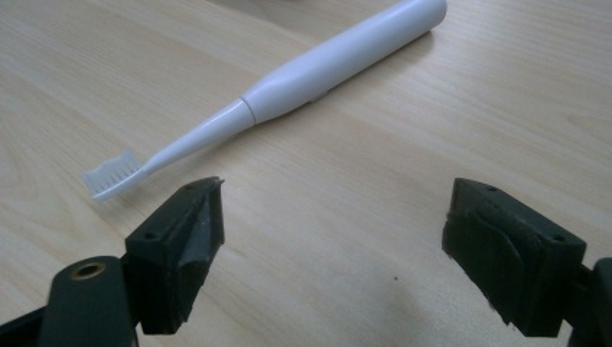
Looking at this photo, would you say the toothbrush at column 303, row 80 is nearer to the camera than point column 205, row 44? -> yes
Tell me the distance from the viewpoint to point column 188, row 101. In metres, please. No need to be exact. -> It's about 0.19 metres away.
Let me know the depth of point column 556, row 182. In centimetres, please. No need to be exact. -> Estimated at 15 centimetres.
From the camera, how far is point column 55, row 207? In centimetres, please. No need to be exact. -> It's roughly 15 centimetres from the lens.
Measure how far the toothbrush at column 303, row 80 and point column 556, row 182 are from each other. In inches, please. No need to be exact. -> Around 5 inches.
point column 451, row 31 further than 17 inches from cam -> no
